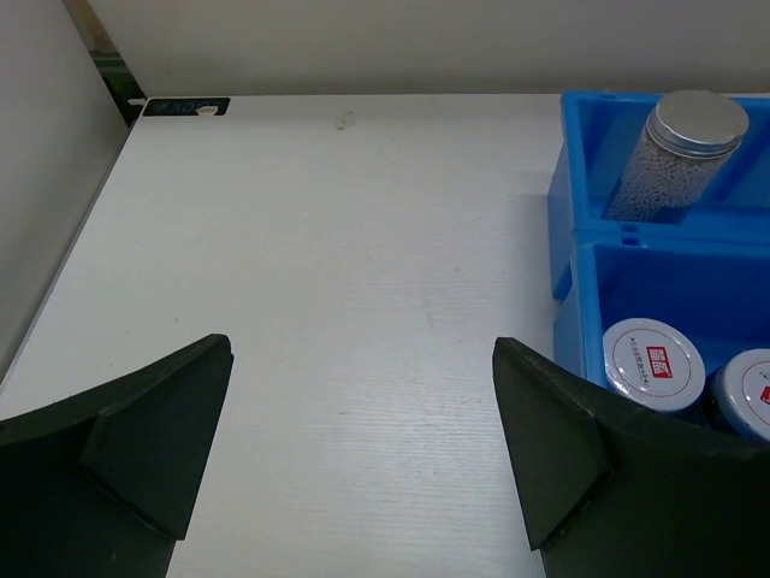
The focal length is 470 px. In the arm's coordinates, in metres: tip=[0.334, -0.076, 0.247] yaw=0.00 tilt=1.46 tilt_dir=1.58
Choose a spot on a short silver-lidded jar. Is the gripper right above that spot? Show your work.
Short silver-lidded jar: pixel (693, 129)
Going straight down, the gripper lands at: (379, 492)
Error right in the picture: about 0.212 m
Error up in the picture: about 0.195 m
Picture right, in the arm's axes = (cos(yaw), sin(yaw)) = (cos(0.00), sin(0.00)) = (1.000, 0.000)
Picture up, in the arm's axes = (-sin(yaw), cos(yaw)) = (0.000, 1.000)
Move = error right * picture right + error up * picture up = 0.212 * (1.000, 0.000) + 0.195 * (0.000, 1.000) = (0.212, 0.195) m
New position = tip + move = (0.334, -0.076) + (0.212, 0.195) = (0.546, 0.119) m
Distance to move = sqrt(0.212^2 + 0.195^2) = 0.288 m
Lined up (within 0.02 m)? 0.288 >= 0.02, so no
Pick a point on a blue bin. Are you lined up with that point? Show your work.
Blue bin: pixel (603, 123)
Going straight down, the gripper lands at: (379, 492)
Error right in the picture: about 0.197 m
Error up in the picture: about 0.282 m
Picture right, in the arm's axes = (cos(yaw), sin(yaw)) = (cos(0.00), sin(0.00)) = (1.000, 0.000)
Picture up, in the arm's axes = (-sin(yaw), cos(yaw)) = (0.000, 1.000)
Move = error right * picture right + error up * picture up = 0.197 * (1.000, 0.000) + 0.282 * (0.000, 1.000) = (0.197, 0.282) m
New position = tip + move = (0.334, -0.076) + (0.197, 0.282) = (0.531, 0.206) m
Distance to move = sqrt(0.197^2 + 0.282^2) = 0.344 m
Lined up (within 0.02 m)? 0.344 >= 0.02, so no
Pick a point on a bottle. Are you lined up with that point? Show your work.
Bottle: pixel (653, 366)
Going straight down, the gripper lands at: (379, 492)
Error right in the picture: about 0.168 m
Error up in the picture: about 0.052 m
Picture right, in the arm's axes = (cos(yaw), sin(yaw)) = (cos(0.00), sin(0.00)) = (1.000, 0.000)
Picture up, in the arm's axes = (-sin(yaw), cos(yaw)) = (0.000, 1.000)
Move = error right * picture right + error up * picture up = 0.168 * (1.000, 0.000) + 0.052 * (0.000, 1.000) = (0.168, 0.052) m
New position = tip + move = (0.334, -0.076) + (0.168, 0.052) = (0.502, -0.024) m
Distance to move = sqrt(0.168^2 + 0.052^2) = 0.176 m
Lined up (within 0.02 m)? 0.176 >= 0.02, so no
